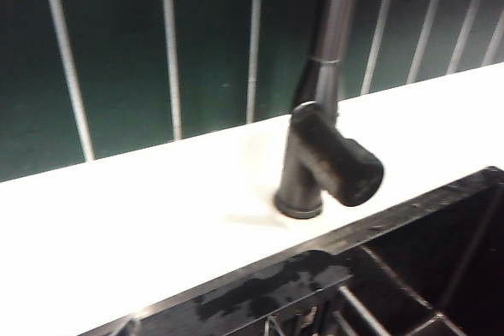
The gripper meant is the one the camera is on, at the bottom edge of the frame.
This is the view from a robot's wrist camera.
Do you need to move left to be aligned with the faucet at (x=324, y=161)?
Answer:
No.
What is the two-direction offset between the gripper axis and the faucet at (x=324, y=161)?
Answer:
0.070 m right and 0.048 m down.
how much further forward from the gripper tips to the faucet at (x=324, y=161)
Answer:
0.194 m.
